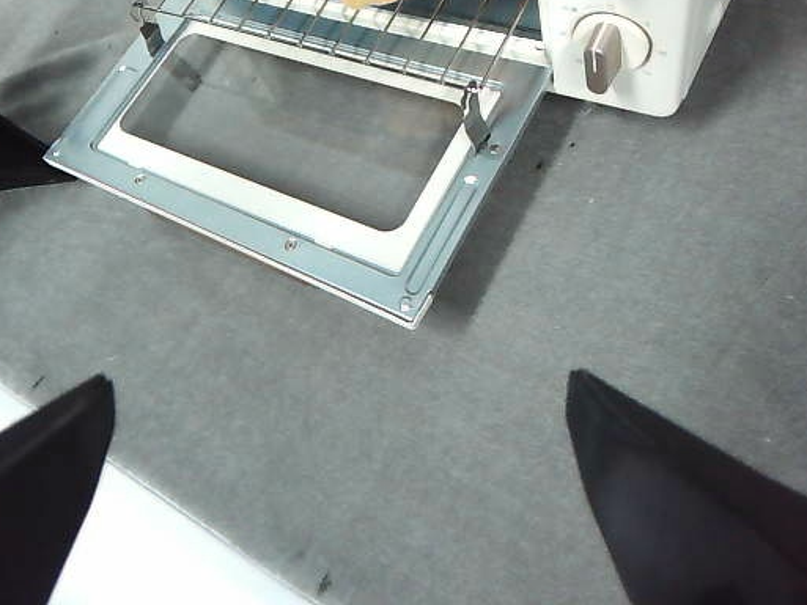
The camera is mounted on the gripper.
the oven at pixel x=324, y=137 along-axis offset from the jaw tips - 14 inches
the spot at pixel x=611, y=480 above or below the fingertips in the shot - below
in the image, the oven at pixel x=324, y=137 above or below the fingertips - above
